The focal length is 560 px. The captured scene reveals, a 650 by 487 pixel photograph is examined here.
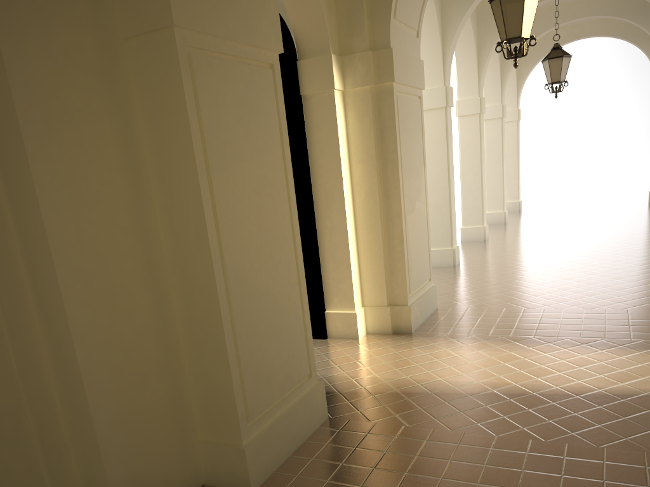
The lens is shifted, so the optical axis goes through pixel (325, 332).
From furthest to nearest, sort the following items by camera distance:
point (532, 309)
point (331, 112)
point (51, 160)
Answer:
1. point (532, 309)
2. point (331, 112)
3. point (51, 160)

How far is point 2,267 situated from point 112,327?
2.53 ft

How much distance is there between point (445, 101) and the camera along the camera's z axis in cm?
1219

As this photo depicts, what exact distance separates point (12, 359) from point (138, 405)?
92 cm

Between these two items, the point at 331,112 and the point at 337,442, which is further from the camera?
the point at 331,112

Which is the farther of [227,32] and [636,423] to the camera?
[636,423]

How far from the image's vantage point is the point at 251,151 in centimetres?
461

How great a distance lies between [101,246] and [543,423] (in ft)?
13.7

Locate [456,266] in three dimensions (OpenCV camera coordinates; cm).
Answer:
(312, -155, 1318)

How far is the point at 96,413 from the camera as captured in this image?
3819 mm

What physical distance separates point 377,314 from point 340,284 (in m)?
0.75

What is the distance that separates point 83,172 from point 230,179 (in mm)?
1103

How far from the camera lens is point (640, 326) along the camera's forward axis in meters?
7.69

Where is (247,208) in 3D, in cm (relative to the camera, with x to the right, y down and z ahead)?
(-64, -102, 458)

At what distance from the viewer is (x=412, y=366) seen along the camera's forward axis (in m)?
7.15

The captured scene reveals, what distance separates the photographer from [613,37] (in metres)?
20.1

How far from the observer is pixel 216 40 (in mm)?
4153

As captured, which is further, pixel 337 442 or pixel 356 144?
pixel 356 144

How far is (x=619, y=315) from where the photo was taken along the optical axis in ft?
27.1

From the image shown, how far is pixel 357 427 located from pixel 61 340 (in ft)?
9.85

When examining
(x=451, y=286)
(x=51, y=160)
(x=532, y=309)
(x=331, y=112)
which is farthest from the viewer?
(x=451, y=286)

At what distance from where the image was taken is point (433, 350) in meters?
7.65

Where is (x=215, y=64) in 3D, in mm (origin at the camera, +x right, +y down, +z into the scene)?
(-818, -2003, 4154)
